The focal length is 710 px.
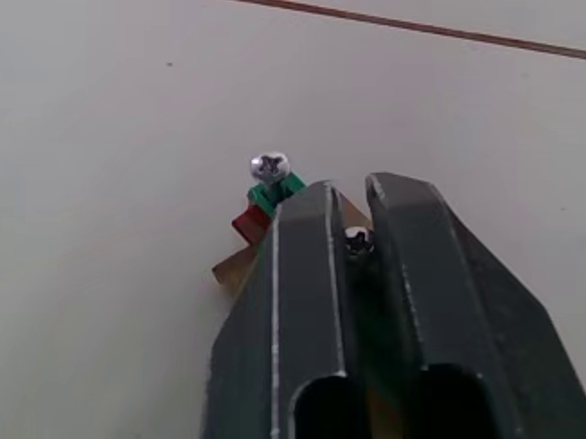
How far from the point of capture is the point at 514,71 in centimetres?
16.5

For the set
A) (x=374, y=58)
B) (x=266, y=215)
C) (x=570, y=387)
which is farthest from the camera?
(x=374, y=58)

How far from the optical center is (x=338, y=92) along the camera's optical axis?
159 millimetres

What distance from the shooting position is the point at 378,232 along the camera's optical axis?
82 mm

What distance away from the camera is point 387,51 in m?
0.17

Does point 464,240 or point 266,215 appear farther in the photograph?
point 266,215

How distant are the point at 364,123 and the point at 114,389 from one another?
0.07 meters

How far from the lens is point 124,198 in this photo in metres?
0.14

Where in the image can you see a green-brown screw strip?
[272, 198]

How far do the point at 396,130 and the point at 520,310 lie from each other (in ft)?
0.29

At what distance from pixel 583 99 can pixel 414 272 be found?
0.358 ft

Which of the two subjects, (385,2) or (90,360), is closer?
(90,360)

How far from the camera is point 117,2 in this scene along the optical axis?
0.18 meters

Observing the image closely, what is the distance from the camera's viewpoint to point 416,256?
0.07 metres

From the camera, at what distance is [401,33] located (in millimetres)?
173

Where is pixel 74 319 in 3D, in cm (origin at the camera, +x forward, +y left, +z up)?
(12.7, 3.9, -1.8)

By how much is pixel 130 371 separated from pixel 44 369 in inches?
0.58

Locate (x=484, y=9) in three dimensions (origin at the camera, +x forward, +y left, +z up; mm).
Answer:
(179, -49, 54)
